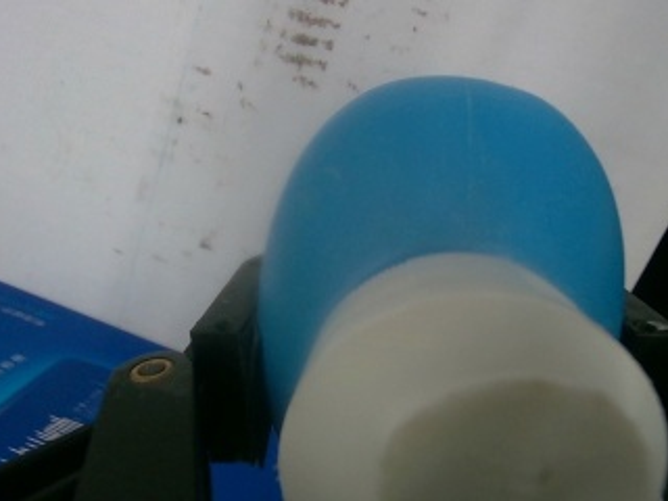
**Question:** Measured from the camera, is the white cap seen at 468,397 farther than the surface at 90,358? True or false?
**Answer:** False

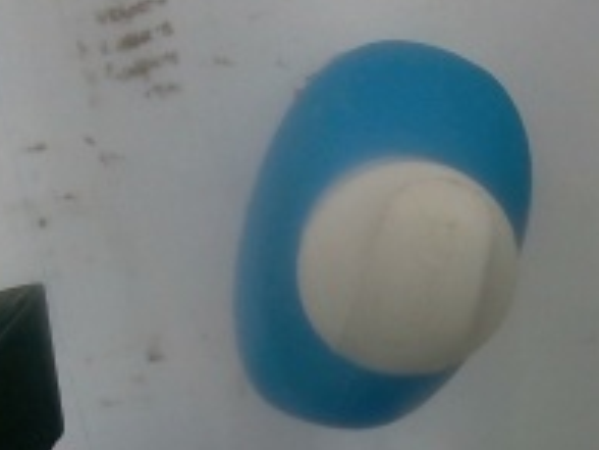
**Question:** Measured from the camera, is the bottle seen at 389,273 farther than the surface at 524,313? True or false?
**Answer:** False

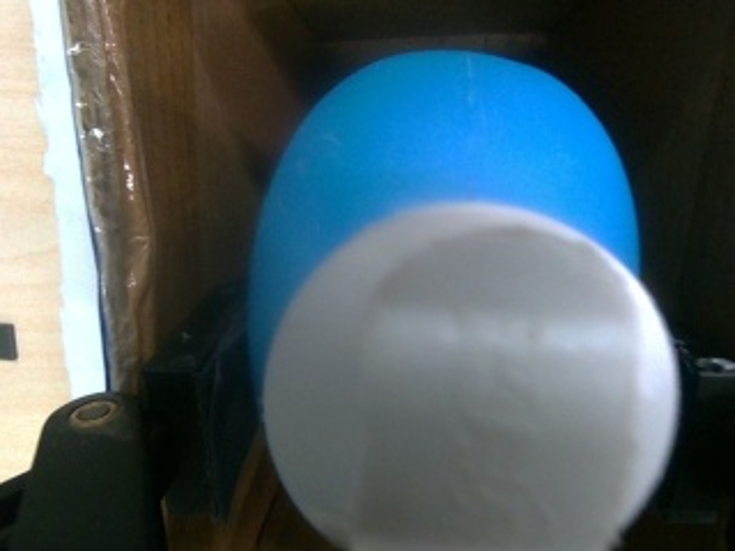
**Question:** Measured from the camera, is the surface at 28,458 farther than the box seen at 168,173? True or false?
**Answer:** True

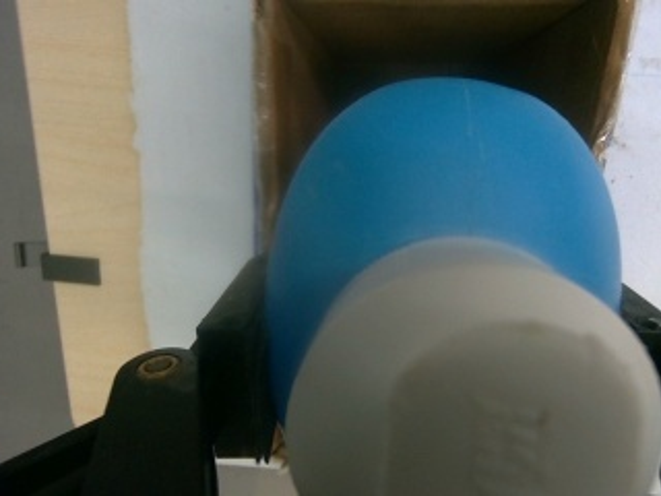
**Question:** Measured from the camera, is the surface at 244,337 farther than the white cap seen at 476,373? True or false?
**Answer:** True

